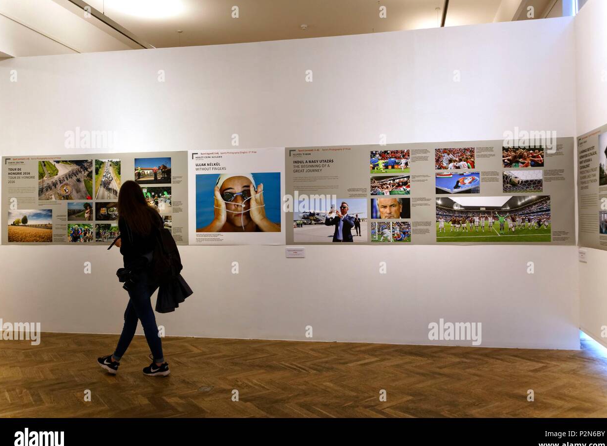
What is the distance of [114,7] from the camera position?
7713 mm

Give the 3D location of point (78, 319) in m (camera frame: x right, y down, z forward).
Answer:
(-2.85, 1.23, 6.39)

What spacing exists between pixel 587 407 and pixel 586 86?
3150 millimetres

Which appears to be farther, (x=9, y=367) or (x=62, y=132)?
(x=62, y=132)

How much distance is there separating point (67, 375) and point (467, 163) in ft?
15.0

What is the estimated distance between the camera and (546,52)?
539cm

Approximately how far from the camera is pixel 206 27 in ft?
28.2

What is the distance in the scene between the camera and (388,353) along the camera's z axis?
524 cm

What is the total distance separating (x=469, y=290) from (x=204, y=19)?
601 centimetres

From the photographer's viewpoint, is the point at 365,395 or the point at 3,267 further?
the point at 3,267

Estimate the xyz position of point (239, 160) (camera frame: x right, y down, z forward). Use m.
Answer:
(-0.77, -0.75, 6.04)

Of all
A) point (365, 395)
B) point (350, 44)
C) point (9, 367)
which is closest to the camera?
point (365, 395)

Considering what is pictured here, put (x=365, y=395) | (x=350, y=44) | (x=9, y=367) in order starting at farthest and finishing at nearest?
1. (x=350, y=44)
2. (x=9, y=367)
3. (x=365, y=395)

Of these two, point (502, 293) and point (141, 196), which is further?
point (502, 293)

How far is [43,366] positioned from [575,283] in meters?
5.51

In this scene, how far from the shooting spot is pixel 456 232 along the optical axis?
556 cm

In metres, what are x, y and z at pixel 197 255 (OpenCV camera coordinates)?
(-1.30, 0.40, 6.14)

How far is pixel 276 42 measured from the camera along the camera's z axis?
19.7 feet

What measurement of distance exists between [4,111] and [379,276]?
5.25m

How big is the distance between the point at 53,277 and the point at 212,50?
351 cm

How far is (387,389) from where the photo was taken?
4.08 meters

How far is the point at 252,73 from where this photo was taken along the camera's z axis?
6.01 metres

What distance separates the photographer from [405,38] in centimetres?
567
